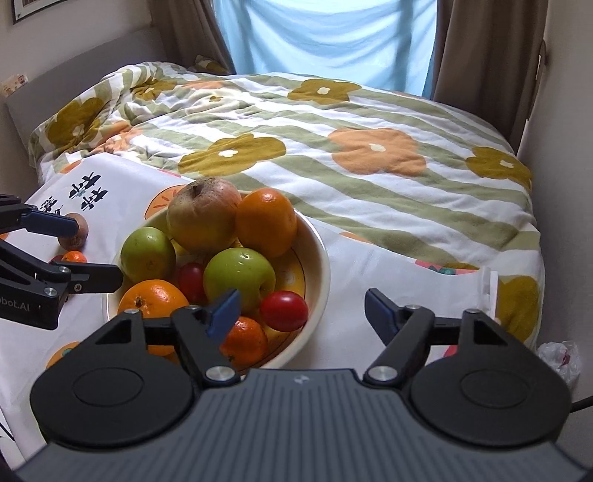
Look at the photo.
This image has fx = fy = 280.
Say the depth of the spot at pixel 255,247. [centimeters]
21.7
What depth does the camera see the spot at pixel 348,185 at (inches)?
24.5
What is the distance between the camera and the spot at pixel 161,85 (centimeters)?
114.9
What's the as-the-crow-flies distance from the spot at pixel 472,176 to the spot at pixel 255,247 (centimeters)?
66.7
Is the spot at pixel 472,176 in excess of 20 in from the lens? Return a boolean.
true
